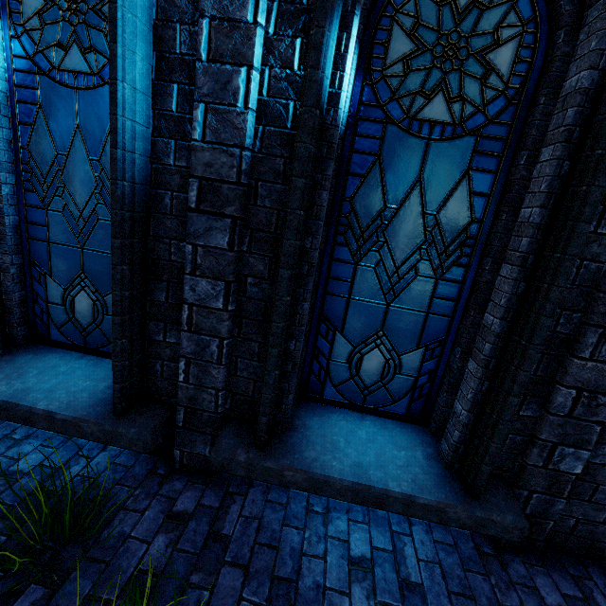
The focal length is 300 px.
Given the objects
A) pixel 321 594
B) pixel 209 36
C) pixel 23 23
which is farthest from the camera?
pixel 23 23

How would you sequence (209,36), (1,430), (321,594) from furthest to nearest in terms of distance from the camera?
(1,430) → (321,594) → (209,36)

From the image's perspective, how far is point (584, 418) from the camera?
7.57 ft

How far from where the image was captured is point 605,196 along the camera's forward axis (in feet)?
6.52

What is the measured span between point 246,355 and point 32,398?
1.91 m

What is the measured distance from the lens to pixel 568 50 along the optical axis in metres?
2.05

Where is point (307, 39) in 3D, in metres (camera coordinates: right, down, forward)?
(0.03, -1.72, 1.97)

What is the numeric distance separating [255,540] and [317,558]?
51 centimetres

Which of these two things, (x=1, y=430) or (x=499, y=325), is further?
(x=1, y=430)

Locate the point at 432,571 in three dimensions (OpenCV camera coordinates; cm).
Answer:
(102, 212, 239)

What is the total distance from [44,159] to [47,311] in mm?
1501

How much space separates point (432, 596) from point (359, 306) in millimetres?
2237

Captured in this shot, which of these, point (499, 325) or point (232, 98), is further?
point (499, 325)

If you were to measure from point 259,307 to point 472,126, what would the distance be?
2159mm

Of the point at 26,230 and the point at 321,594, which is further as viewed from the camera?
the point at 26,230

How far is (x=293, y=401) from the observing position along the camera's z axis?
299cm

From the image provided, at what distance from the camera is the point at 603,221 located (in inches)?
79.7

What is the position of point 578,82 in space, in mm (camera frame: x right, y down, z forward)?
(1666, -1333, 1835)

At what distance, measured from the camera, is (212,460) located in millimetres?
2459

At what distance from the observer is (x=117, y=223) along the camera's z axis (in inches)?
84.7

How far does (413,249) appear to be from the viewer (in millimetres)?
2600

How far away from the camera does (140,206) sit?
2.28 m

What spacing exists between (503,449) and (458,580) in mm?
1061
